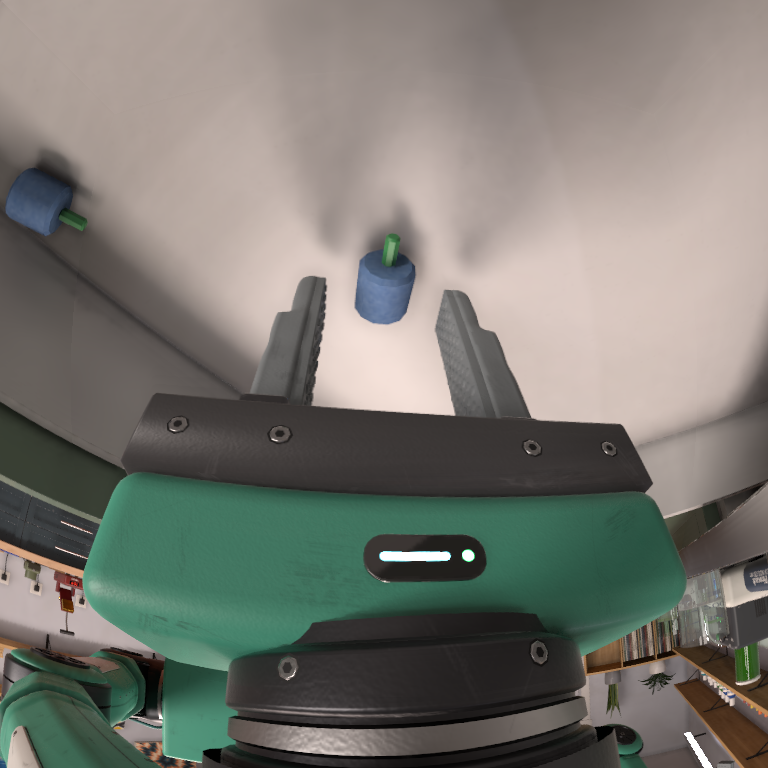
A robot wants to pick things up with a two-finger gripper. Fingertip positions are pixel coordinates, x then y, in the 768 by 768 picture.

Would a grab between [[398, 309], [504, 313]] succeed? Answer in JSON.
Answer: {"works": false, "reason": "finger_hits_object"}

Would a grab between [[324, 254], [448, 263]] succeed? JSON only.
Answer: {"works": true}

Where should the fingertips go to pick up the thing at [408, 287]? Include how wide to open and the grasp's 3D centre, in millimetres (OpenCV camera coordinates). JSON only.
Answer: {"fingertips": [[332, 257], [438, 270]], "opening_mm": 46, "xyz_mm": [1, -51, 164]}

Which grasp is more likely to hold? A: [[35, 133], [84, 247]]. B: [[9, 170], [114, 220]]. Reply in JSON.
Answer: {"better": "B", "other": "blocked"}

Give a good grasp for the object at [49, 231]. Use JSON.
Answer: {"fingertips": [[7, 167], [112, 234]]}

